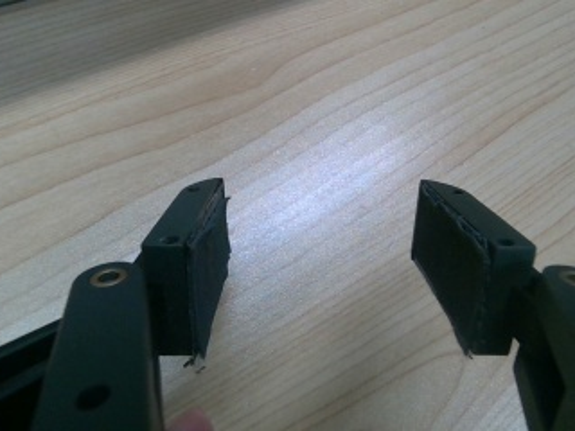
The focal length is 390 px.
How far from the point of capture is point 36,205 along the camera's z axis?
4.89 inches

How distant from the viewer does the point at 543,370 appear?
66mm

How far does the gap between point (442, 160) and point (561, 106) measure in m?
0.07

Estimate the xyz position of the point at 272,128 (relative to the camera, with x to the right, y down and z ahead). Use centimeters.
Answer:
(-0.6, -3.3, 14.9)

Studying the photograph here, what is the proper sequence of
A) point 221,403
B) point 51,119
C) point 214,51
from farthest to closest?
point 214,51
point 51,119
point 221,403

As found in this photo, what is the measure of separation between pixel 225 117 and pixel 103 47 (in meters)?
0.06

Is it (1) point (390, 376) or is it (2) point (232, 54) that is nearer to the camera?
(1) point (390, 376)

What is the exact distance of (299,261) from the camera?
130 mm

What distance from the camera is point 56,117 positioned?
0.14m

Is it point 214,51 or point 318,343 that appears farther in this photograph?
point 214,51

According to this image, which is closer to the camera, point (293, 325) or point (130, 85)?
point (293, 325)

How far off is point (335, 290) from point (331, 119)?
0.07m

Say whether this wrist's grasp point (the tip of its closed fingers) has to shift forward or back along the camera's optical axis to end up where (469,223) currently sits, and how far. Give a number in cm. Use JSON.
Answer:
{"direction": "back", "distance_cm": 2.6}

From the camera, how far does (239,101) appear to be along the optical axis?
15.1 cm

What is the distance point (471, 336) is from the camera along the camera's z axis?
0.08 metres

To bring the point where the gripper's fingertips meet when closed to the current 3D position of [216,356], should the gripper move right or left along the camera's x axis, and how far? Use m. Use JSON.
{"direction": "left", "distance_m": 0.028}

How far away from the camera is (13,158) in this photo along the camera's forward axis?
12.9 cm

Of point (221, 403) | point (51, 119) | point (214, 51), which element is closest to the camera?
point (221, 403)

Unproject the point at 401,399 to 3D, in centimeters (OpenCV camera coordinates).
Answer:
(3.5, 5.6, 11.7)

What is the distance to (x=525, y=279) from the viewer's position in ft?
0.24

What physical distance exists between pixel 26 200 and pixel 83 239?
23 mm

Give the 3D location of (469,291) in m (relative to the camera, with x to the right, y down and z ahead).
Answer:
(0.039, 0.016, 0.081)

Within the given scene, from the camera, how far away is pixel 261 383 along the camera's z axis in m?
0.11

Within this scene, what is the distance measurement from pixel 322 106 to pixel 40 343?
0.12 meters

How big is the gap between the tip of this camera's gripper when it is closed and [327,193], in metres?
0.04

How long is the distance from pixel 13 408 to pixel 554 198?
0.600ft

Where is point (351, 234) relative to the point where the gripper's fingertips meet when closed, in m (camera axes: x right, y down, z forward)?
(0.015, 0.011, 0.029)
